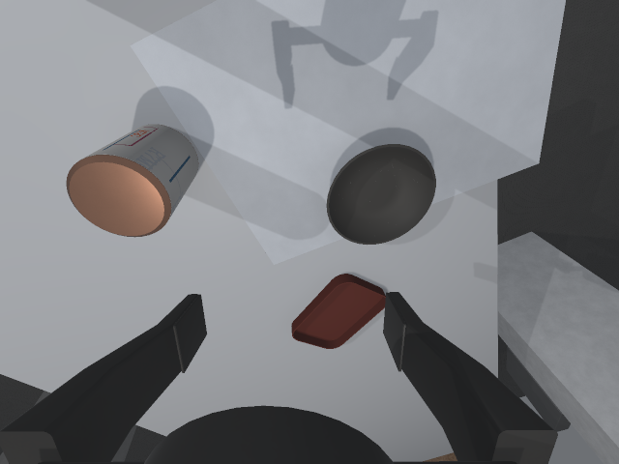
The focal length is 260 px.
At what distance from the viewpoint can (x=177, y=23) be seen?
23.1 cm

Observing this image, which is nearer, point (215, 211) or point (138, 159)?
point (138, 159)

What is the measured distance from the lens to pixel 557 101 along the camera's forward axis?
1226 millimetres

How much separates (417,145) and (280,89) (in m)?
0.179

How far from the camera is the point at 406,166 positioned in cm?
32.8

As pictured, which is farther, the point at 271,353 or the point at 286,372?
the point at 286,372

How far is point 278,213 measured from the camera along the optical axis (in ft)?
1.164

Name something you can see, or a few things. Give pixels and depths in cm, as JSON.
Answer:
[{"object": "can", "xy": [133, 181], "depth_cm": 19.7}, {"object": "tray", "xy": [338, 311], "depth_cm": 49.0}, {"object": "bowl", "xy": [381, 193], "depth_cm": 35.3}]

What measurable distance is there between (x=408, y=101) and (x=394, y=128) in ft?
0.100

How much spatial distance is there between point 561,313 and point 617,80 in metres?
1.140

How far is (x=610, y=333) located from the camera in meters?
1.168

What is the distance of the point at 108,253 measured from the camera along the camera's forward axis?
35.8 centimetres

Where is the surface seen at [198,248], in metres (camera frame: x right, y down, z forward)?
(-0.161, 0.025, 0.372)

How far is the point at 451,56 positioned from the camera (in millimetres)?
273

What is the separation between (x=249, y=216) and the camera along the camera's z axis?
35.2 cm

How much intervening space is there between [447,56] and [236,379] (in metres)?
0.688

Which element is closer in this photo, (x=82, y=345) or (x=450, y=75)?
(x=450, y=75)

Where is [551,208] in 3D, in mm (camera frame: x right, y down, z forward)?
(1513, -148, 1604)
